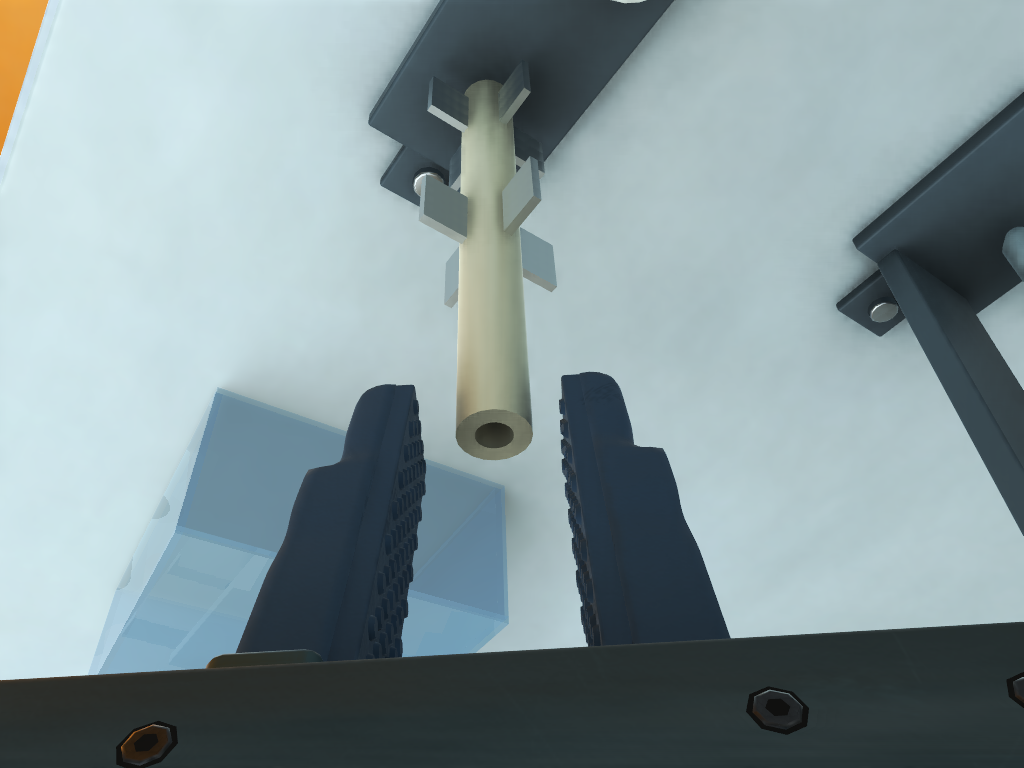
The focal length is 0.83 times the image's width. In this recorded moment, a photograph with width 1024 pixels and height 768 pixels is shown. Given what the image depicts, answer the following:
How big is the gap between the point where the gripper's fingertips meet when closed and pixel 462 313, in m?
0.025

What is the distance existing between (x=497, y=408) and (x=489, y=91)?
0.118 metres

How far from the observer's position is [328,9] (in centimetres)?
22.9

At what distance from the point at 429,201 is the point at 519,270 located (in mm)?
26

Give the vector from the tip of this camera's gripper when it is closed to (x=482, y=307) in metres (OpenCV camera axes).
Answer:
(-0.002, -0.023, 0.006)

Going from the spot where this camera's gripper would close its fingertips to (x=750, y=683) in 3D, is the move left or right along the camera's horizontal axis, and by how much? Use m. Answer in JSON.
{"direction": "right", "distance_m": 0.024}

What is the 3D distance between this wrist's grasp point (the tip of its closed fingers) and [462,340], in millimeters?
18

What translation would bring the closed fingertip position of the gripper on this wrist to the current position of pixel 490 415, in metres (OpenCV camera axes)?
(0.000, -0.002, -0.013)

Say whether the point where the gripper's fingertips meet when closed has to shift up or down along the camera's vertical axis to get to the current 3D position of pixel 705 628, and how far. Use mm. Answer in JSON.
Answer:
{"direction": "down", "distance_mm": 19}

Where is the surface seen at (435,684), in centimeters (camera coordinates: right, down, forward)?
(-0.6, 2.6, 7.3)

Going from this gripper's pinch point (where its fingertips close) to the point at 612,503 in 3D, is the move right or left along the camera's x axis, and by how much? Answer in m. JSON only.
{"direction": "right", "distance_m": 0.018}

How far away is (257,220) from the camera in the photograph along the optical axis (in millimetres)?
275

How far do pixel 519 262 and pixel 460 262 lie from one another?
1.3 cm

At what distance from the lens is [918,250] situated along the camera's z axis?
28.5 cm

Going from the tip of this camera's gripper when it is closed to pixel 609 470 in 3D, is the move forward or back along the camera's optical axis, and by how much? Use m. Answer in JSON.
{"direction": "back", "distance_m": 0.038}

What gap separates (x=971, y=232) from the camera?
0.280m

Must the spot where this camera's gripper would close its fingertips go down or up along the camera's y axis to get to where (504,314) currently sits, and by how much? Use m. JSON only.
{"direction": "up", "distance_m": 0.022}

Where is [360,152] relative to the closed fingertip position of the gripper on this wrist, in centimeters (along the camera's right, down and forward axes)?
(-4.2, -7.8, 9.6)

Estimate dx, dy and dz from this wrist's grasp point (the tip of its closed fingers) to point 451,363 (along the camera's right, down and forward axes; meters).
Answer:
(-0.019, -0.016, 0.160)

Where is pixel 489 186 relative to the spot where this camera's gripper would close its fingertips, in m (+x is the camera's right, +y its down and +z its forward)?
(-0.001, -0.054, 0.036)
